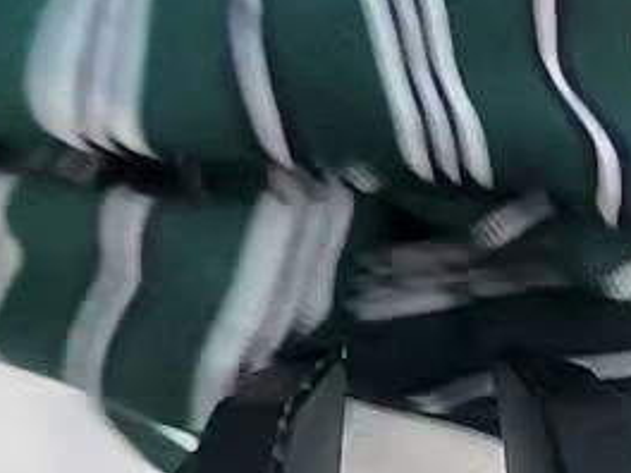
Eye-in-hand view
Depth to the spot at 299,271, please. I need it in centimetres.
9.1 centimetres.
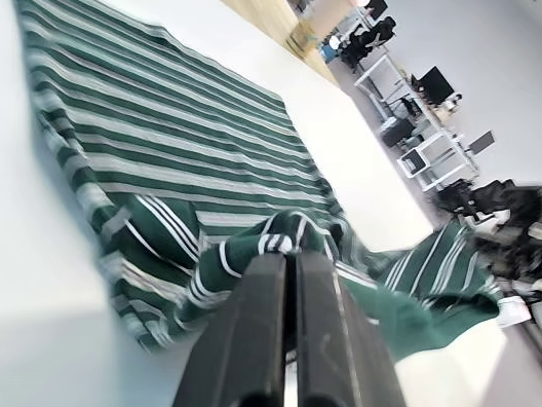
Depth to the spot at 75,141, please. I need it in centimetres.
20.1 centimetres.
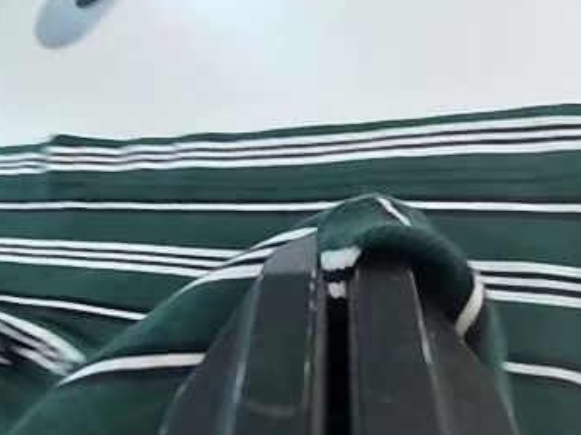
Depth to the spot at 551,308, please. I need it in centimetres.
11.5 centimetres.
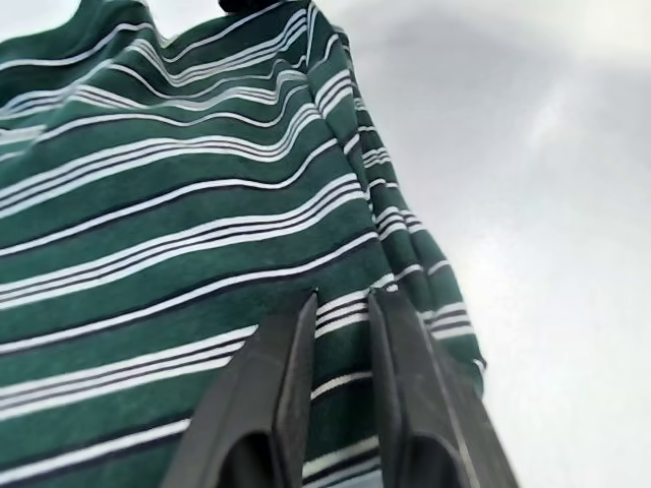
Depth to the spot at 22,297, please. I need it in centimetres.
10.4 centimetres.
